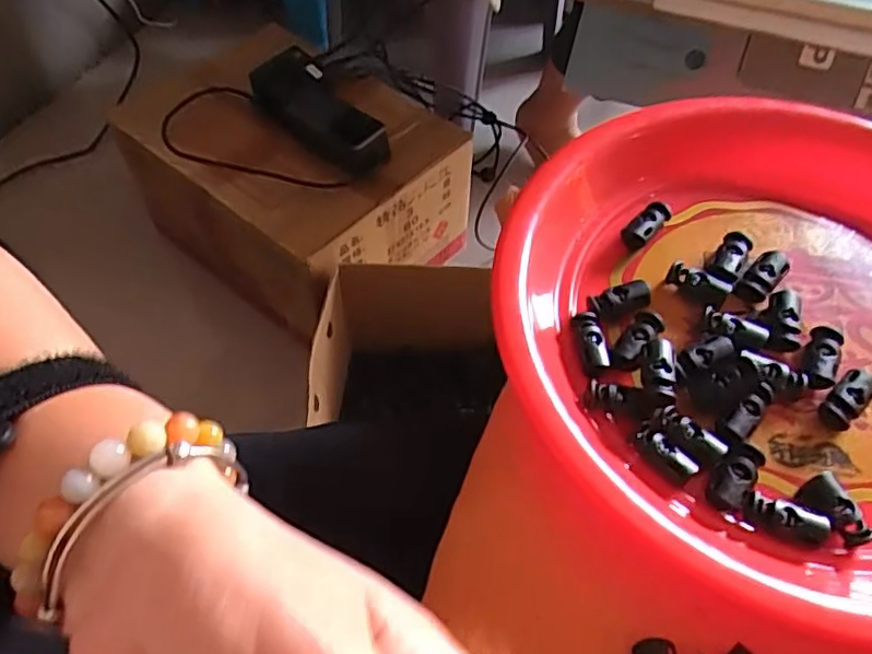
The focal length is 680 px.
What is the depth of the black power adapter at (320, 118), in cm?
82.6
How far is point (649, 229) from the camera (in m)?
0.326
